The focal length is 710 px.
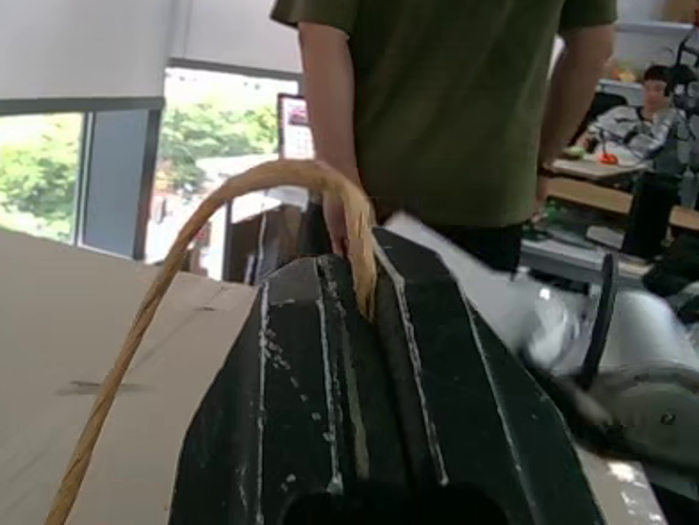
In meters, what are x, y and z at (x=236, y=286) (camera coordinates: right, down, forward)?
(-0.120, 0.025, 0.741)

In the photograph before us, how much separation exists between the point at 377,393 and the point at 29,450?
1.303 feet

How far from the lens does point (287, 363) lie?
0.07 meters

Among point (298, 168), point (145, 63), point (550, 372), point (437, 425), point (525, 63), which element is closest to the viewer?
point (437, 425)

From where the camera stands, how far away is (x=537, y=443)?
64mm

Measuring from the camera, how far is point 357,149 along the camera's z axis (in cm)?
112.7

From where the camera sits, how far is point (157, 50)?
1.47 metres

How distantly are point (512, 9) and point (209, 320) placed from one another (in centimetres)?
68.0

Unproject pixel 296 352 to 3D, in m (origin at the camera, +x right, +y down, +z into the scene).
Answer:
(-0.005, 0.009, 0.068)

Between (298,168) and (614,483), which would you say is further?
(614,483)

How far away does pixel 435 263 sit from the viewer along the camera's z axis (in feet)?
0.27

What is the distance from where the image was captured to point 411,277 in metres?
0.08

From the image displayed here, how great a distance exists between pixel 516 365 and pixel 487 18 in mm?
1042

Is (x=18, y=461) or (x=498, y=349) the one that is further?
(x=18, y=461)

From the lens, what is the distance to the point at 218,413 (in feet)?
0.21

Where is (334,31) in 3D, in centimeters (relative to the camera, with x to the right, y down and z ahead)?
(-2.3, -34.6, 104.1)

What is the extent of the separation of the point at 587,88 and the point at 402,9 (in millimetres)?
343

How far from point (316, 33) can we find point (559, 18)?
0.37 meters

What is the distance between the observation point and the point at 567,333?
0.29m

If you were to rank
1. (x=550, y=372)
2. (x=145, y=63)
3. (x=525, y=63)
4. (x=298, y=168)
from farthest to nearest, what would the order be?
(x=145, y=63)
(x=525, y=63)
(x=550, y=372)
(x=298, y=168)

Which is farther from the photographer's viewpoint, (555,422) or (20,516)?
(20,516)

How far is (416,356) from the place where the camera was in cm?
6.8

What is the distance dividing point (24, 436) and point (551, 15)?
949mm
